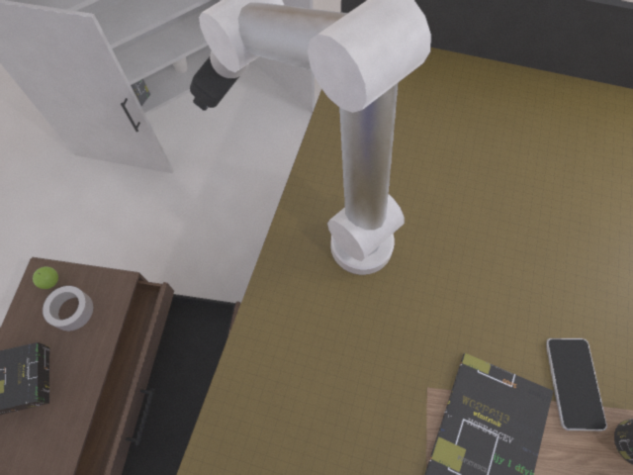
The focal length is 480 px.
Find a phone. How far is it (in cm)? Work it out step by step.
Pixel: (576, 385)
Endpoints: (566, 338), (584, 429)
Size in pixels = sqrt((584 - 566)^2 + (429 - 338)^2) = 93 px
True size: about 15.3 cm
Distance from the camera = focal length * true size / size in pixels = 480 * 15.3 / 93 = 79.0 cm
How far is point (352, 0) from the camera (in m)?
1.127
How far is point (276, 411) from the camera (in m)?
0.828
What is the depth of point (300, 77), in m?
1.985
